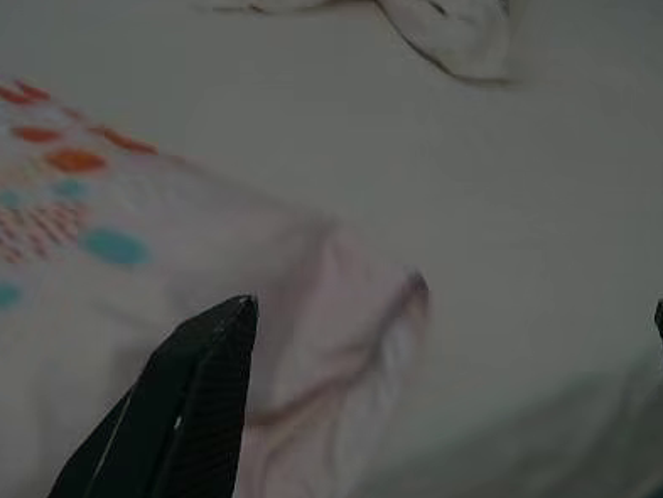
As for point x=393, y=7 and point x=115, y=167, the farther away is point x=393, y=7.
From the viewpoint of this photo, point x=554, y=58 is eighty-one centimetres away.
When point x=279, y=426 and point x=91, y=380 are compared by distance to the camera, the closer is point x=91, y=380.
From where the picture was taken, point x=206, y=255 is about forty-two centimetres away.
